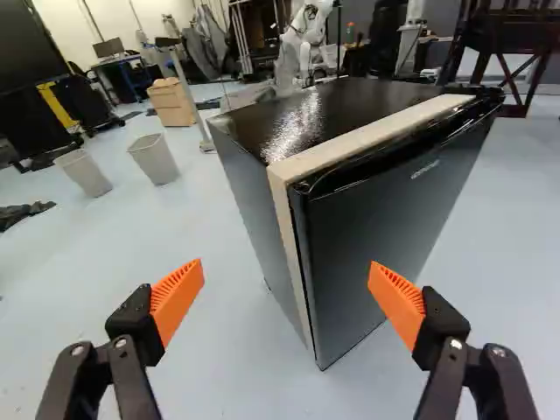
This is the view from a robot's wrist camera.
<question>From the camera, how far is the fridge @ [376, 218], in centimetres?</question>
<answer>34.3 cm or so.</answer>
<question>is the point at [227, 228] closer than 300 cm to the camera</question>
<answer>yep</answer>
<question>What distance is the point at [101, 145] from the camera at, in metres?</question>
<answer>I'd estimate 3.248 m.</answer>
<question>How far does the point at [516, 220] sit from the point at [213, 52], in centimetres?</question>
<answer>Around 856.2 cm.</answer>
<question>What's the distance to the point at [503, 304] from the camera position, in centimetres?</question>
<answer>Roughly 83.2 cm.</answer>
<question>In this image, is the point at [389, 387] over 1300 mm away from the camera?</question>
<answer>nope</answer>
